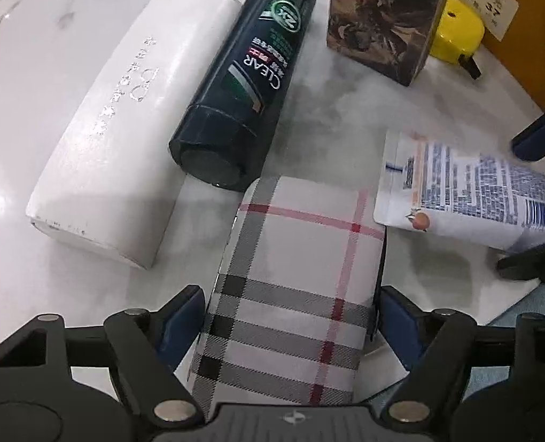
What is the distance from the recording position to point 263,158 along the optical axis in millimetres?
174

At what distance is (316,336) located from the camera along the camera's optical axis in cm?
13.0

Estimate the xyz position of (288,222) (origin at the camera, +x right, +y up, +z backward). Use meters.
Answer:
(0.006, -0.001, -0.148)

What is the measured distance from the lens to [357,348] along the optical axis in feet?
0.42

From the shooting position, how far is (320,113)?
20.1 cm

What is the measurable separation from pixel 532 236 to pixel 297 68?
15.0 cm

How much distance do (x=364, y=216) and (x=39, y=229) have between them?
14.5 cm

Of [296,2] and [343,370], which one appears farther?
[296,2]

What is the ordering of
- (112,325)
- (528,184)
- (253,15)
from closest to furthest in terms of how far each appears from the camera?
(112,325), (528,184), (253,15)

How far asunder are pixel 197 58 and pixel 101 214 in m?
0.09

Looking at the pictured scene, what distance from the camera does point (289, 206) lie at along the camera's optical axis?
5.96 inches

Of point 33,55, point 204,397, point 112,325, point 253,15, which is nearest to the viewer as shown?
point 112,325

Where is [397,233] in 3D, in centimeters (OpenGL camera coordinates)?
(5.5, -0.6, -17.2)

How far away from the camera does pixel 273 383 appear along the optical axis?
0.12m

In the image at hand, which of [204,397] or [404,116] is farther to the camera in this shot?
[404,116]

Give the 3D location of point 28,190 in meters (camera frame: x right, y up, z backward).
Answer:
(-0.134, 0.015, -0.190)

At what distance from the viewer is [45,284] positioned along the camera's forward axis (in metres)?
0.17

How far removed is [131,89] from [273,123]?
2.74 inches

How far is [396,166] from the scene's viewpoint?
0.524 feet

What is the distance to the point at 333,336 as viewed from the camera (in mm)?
130

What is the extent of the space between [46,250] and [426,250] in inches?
7.14

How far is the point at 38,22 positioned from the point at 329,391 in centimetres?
31.8

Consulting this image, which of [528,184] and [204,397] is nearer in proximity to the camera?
[204,397]
